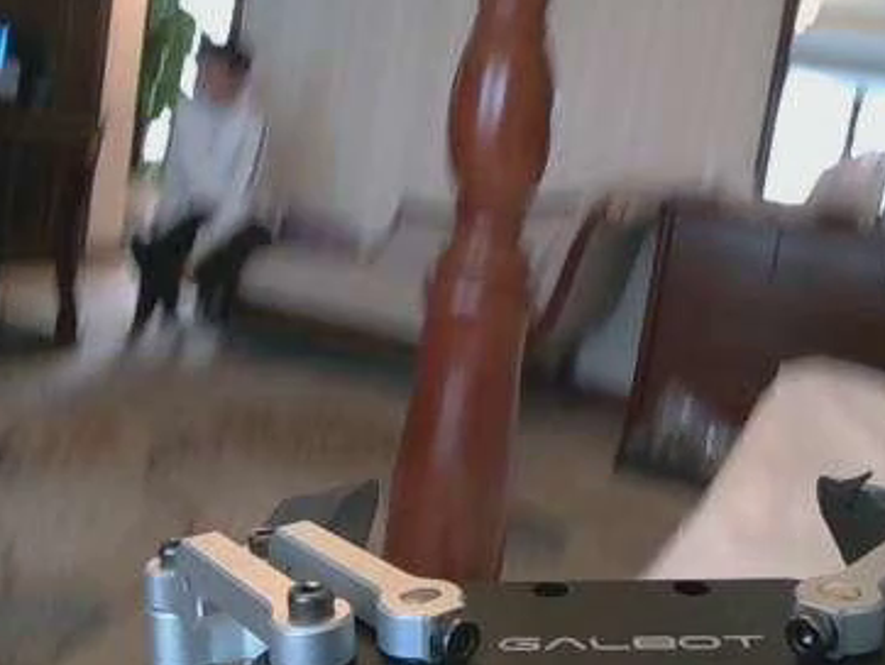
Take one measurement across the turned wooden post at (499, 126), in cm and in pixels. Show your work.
True size: about 7.3 cm
Edge pixels: (449, 120), (549, 132)
Size in the image = sqrt((549 - 449)^2 + (132 - 120)^2) = 101 px
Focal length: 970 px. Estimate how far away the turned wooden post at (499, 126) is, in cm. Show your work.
Depth = focal length * true size / size in the image = 970 * 7.3 / 101 = 70.1 cm
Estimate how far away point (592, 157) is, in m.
3.816
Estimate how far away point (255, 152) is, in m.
3.645
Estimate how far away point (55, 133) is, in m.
3.094
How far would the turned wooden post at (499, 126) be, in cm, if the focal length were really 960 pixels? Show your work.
Depth = focal length * true size / size in the image = 960 * 7.3 / 101 = 69.4 cm
